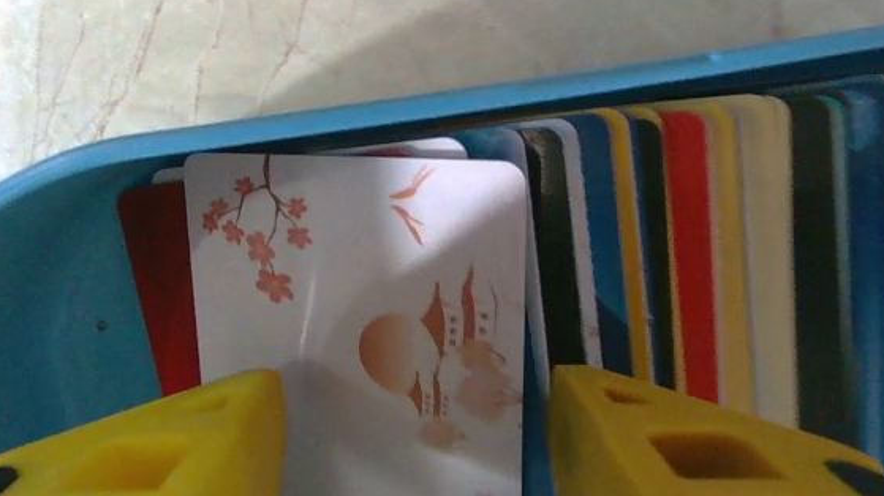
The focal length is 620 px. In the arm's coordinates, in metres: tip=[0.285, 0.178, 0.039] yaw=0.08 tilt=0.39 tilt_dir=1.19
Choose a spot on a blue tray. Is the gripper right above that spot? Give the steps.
Blue tray: at (29, 349)
Where the gripper would land: (417, 405)
Offset right in the picture ≈ -0.060 m
Offset up in the picture ≈ 0.008 m
Picture right, in the arm's axes = (cos(yaw), sin(yaw)) = (cos(0.08), sin(0.08)) = (0.997, 0.080)
Picture up, in the arm's axes = (-sin(yaw), cos(yaw)) = (-0.080, 0.997)
Move = offset right · picture right + offset up · picture up = -0.060 · (0.997, 0.080) + 0.008 · (-0.080, 0.997) = (-0.060, 0.003) m
New position = tip + move = (0.285, 0.178) + (-0.060, 0.003) = (0.225, 0.181) m
Length of the move = √((-0.060)² + 0.003²) = 0.060 m
Lined up (within 0.02 m)? 0.060 ≥ 0.02, so no
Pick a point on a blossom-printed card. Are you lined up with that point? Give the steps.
Blossom-printed card: at (359, 275)
Where the gripper would land: (417, 405)
Offset right in the picture ≈ -0.008 m
Offset up in the picture ≈ 0.021 m
Picture right, in the arm's axes = (cos(yaw), sin(yaw)) = (cos(0.08), sin(0.08)) = (0.997, 0.080)
Picture up, in the arm's axes = (-sin(yaw), cos(yaw)) = (-0.080, 0.997)
Move = offset right · picture right + offset up · picture up = -0.008 · (0.997, 0.080) + 0.021 · (-0.080, 0.997) = (-0.010, 0.020) m
New position = tip + move = (0.285, 0.178) + (-0.010, 0.020) = (0.275, 0.198) m
Length of the move = √((-0.010)² + 0.020²) = 0.022 m
Lined up (within 0.02 m)? 0.022 ≥ 0.02, so no
